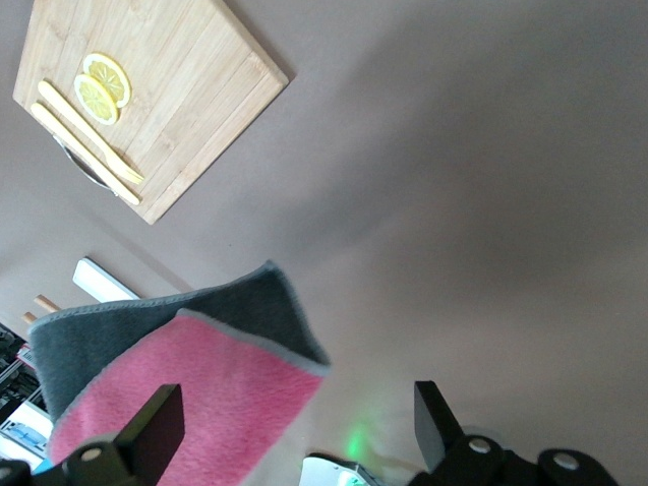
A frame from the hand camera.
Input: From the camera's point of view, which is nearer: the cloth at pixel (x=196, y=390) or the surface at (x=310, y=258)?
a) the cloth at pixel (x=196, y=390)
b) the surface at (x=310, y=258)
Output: a) the cloth at pixel (x=196, y=390)
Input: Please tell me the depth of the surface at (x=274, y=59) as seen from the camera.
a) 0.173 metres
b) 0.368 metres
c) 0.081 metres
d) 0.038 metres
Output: b) 0.368 metres
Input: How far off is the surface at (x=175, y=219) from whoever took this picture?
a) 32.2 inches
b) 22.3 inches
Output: b) 22.3 inches
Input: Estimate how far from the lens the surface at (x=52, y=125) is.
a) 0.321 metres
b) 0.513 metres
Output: b) 0.513 metres
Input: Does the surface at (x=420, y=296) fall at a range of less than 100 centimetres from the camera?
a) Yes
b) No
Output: a) Yes
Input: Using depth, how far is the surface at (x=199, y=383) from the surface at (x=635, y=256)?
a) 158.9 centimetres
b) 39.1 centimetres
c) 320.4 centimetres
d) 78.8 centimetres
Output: b) 39.1 centimetres
